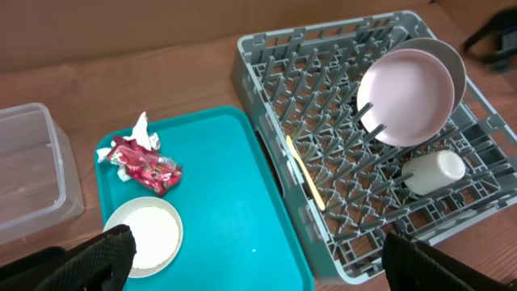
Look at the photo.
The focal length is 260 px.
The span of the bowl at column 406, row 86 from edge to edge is 176 mm.
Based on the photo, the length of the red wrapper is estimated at 116 mm.
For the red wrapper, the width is 59 mm.
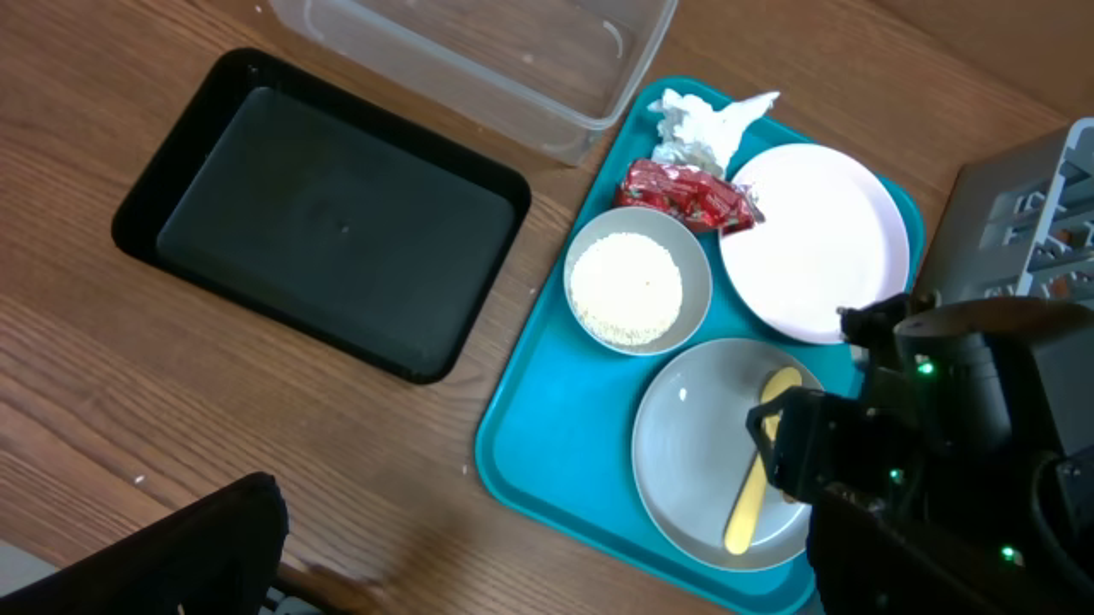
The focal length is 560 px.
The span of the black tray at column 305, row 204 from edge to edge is 190 mm.
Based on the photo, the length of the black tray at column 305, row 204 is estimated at 273 mm.
